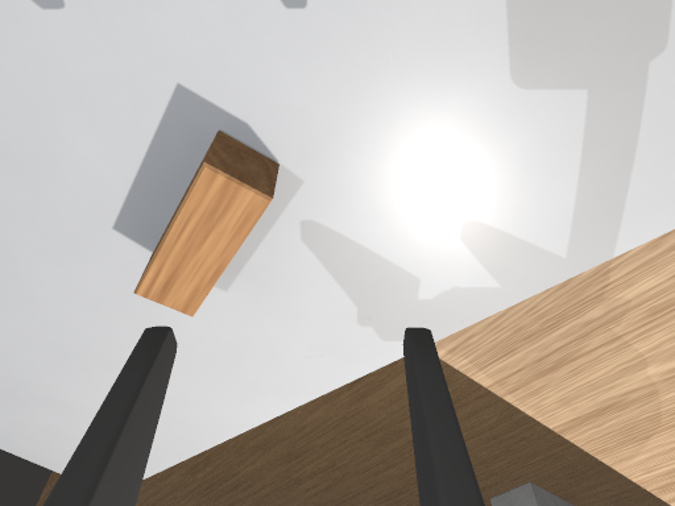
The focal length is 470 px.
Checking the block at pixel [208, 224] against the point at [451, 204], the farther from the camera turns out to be the point at [451, 204].
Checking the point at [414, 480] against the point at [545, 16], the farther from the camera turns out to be the point at [414, 480].
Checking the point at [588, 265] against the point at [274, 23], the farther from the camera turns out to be the point at [588, 265].
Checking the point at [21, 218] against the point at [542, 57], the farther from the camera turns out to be the point at [21, 218].
